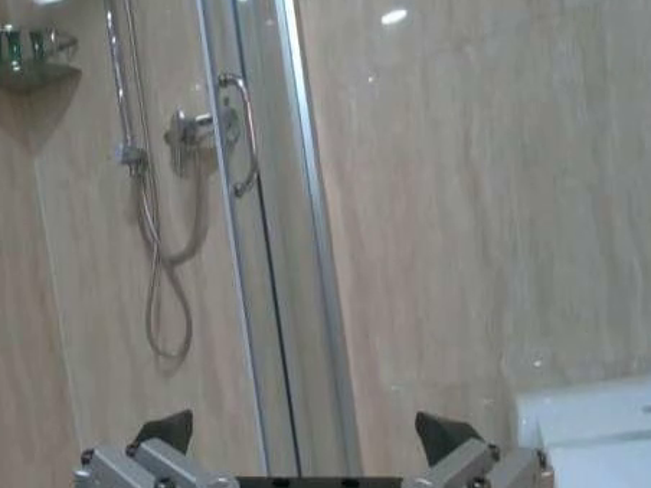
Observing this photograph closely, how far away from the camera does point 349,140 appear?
3.511ft

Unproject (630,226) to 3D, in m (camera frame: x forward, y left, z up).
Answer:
(0.942, -0.574, 0.023)

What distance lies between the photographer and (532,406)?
91.5 centimetres

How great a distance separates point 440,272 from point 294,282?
32.3 centimetres

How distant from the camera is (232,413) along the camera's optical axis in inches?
45.46

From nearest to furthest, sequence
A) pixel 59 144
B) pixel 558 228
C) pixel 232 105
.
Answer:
pixel 232 105
pixel 558 228
pixel 59 144

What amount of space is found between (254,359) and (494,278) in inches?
21.57

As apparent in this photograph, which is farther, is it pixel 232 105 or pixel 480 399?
pixel 480 399

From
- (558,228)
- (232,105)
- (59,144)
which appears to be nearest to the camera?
(232,105)

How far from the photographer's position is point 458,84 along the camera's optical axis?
100.3 cm

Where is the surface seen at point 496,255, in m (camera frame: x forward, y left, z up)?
(1.010, -0.353, -0.019)

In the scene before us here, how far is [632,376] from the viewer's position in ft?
3.142

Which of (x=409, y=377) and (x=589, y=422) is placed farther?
(x=409, y=377)

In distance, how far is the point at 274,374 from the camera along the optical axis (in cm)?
76.6

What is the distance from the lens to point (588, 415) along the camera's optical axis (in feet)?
2.724

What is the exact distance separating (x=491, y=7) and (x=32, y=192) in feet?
3.956

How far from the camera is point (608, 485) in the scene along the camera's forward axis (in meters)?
0.700

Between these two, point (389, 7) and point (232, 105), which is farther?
point (389, 7)

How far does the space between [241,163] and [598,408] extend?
68.6cm

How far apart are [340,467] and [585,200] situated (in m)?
0.667

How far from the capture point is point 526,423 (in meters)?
0.881

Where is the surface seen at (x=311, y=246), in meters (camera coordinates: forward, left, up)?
(1.097, 0.034, -0.006)

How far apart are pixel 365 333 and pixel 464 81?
1.504ft
